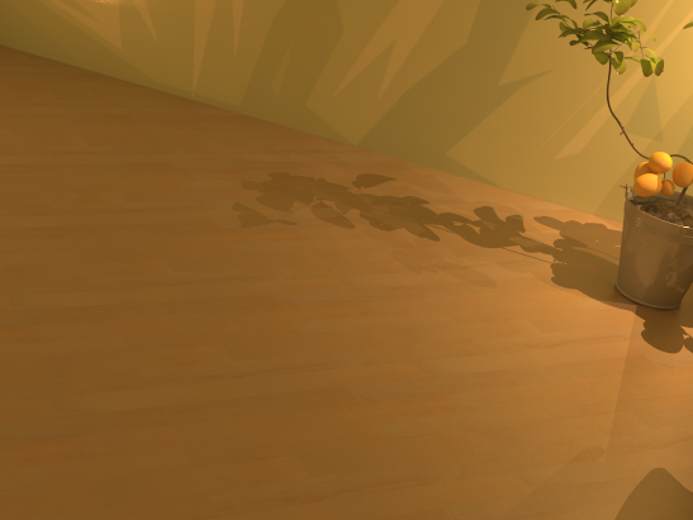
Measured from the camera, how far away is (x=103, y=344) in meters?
2.29

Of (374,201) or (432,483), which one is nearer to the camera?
(432,483)

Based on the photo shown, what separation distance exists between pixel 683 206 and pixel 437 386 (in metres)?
0.96

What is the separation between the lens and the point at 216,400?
2189 millimetres

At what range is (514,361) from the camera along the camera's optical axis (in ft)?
8.41

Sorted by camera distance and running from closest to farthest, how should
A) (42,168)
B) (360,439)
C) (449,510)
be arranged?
(449,510) < (360,439) < (42,168)

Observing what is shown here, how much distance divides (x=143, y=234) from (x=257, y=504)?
1.03 metres

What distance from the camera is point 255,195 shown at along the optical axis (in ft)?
10.3

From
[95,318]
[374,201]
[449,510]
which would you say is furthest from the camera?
[374,201]

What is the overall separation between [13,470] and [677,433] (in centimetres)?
136

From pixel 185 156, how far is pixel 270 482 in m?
1.52

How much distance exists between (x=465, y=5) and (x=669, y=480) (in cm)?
166

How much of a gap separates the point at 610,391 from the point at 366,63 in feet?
4.77

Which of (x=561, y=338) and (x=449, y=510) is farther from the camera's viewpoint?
(x=561, y=338)

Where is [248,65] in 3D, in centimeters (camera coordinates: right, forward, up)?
(-32, 366, 64)

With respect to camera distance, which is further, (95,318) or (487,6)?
(487,6)

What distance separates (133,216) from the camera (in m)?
2.86

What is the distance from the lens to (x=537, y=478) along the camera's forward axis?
2166 millimetres

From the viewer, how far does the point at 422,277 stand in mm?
2858

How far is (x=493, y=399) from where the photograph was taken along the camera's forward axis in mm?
2397

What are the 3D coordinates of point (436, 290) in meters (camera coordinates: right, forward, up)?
(0.22, 2.81, -0.07)

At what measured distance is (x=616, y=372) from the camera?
2.60 metres

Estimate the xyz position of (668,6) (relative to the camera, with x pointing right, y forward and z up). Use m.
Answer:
(0.91, 3.20, 0.72)
